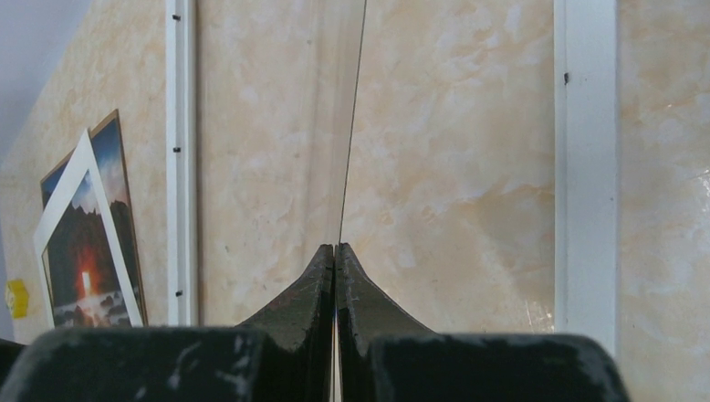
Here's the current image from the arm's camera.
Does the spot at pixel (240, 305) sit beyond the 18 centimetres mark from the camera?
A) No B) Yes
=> B) Yes
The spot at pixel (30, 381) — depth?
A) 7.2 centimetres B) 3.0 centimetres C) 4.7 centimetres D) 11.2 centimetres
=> B) 3.0 centimetres
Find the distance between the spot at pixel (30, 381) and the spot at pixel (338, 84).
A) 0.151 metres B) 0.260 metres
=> B) 0.260 metres
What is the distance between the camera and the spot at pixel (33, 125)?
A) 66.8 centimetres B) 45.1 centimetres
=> A) 66.8 centimetres
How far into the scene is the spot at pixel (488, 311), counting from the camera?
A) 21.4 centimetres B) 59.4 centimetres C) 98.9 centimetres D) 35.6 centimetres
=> A) 21.4 centimetres
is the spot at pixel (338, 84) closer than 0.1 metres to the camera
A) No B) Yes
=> A) No
